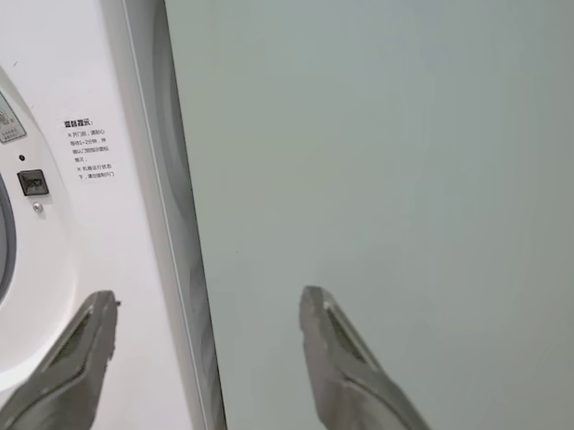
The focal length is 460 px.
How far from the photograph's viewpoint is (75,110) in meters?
0.310

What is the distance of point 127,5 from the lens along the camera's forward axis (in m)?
0.296

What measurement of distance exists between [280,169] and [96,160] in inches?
5.53

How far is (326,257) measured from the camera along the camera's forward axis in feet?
1.283

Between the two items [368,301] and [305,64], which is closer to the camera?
[305,64]

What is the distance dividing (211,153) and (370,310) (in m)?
0.202

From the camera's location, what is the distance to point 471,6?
0.313 metres

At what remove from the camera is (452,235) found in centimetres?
39.1

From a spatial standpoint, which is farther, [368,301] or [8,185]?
[368,301]

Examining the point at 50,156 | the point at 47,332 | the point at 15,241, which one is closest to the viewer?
the point at 50,156

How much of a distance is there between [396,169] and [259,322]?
18.1cm

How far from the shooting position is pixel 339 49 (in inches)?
12.46

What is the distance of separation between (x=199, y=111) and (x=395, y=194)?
162 millimetres

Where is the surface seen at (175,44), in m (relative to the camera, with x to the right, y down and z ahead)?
(-0.075, -0.116, 0.303)

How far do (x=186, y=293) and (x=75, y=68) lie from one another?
0.721ft

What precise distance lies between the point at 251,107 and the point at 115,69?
0.326 ft

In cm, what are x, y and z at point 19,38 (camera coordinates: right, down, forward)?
(-18.1, -12.1, 28.4)

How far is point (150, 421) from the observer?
18.56 inches

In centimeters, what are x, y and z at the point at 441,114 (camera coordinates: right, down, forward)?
(10.6, -7.0, 34.3)

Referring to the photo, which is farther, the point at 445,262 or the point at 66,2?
the point at 445,262

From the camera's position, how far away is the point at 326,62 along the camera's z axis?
1.048ft

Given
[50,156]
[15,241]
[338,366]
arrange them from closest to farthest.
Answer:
[338,366], [50,156], [15,241]

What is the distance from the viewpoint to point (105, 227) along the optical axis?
1.165 ft
